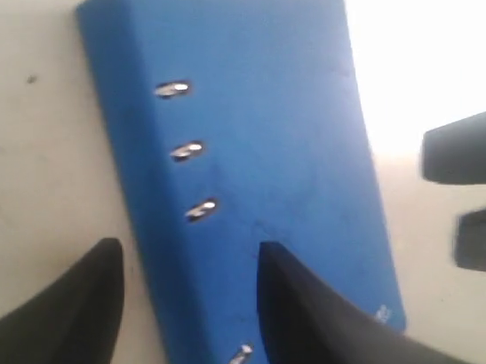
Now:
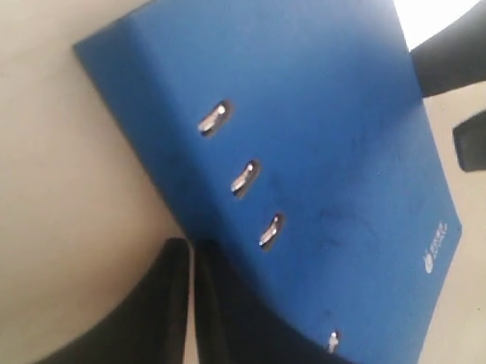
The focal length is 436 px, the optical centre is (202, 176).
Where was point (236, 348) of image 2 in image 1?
on the gripper
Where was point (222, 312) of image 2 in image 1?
on the gripper
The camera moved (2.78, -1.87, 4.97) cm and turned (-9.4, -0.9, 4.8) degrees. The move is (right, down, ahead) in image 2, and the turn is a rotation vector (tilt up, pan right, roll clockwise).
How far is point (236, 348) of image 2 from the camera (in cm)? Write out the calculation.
In image 1: it moves with the camera, so can't triangulate
Estimated depth ≈ 6.6 cm
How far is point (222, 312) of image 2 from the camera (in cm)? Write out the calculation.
In image 1: it moves with the camera, so can't triangulate
Estimated depth ≈ 7.9 cm
